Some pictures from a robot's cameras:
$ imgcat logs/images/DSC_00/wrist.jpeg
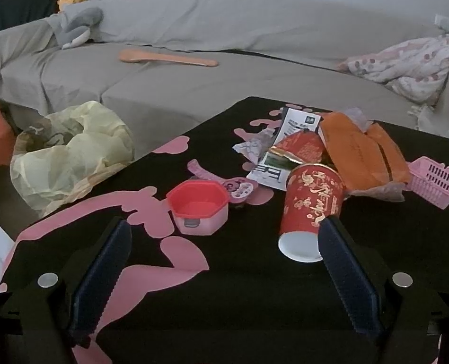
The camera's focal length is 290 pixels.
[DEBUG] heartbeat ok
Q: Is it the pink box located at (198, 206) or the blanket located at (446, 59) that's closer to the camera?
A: the pink box
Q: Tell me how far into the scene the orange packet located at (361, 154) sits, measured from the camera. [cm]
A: about 33.5 cm
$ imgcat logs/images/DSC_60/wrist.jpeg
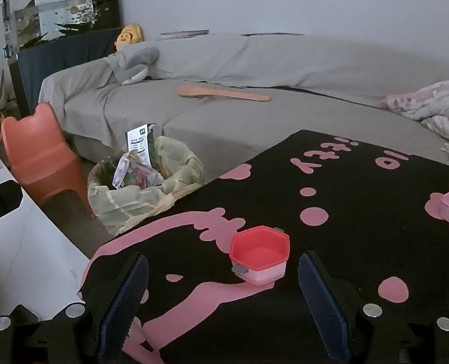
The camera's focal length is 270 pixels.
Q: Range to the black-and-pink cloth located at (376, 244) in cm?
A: about 30.8 cm
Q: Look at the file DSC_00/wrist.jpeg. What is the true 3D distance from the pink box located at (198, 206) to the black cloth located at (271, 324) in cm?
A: about 15.9 cm
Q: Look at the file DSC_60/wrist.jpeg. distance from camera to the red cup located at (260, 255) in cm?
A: about 28.9 cm
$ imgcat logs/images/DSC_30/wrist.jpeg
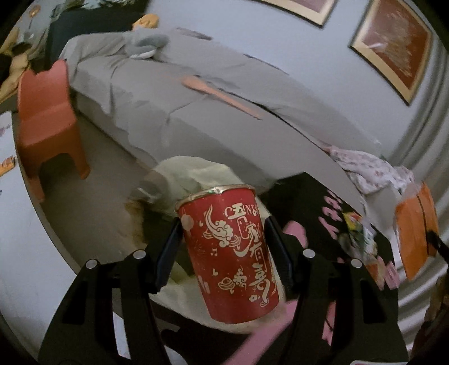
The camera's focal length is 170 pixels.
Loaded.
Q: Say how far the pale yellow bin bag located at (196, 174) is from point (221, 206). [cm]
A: about 20.3 cm
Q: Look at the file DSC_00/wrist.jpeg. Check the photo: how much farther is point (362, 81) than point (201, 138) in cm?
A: about 40.9 cm
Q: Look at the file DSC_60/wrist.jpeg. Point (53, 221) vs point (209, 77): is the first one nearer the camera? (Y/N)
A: Y
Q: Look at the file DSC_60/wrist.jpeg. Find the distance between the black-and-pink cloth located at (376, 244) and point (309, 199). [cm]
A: about 14.0 cm
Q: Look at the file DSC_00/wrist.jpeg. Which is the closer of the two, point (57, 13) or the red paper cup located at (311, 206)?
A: the red paper cup located at (311, 206)
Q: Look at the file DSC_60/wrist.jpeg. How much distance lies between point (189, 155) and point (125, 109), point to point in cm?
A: about 78.9 cm
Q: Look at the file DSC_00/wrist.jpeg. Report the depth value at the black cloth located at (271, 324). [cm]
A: about 22.1 cm
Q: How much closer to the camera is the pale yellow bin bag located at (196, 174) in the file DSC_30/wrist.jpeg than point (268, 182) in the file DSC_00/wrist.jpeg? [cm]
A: 8.1 cm
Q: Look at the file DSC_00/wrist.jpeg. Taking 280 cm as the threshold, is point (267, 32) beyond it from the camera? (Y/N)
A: N
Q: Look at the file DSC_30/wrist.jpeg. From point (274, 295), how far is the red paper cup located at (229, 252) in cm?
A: about 4.6 cm
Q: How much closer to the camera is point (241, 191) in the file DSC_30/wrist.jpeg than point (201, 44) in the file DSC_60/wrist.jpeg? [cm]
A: 135.2 cm
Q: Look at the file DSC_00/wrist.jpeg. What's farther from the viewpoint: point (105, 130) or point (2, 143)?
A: point (2, 143)
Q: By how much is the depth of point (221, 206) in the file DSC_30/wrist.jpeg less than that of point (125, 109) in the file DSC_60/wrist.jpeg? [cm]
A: 108.1 cm
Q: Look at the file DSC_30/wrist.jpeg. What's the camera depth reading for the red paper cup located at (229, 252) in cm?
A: about 9.1 cm
